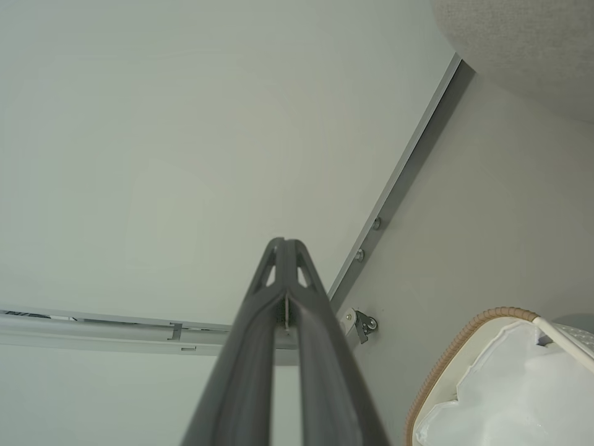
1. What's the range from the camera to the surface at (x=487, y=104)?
The camera is 23.4 in from the surface at (x=487, y=104).
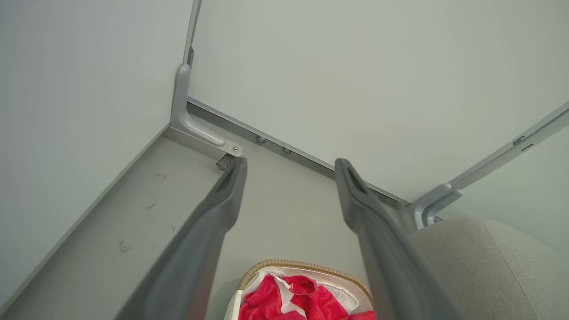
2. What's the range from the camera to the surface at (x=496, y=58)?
The camera is 19.6 in from the surface at (x=496, y=58).
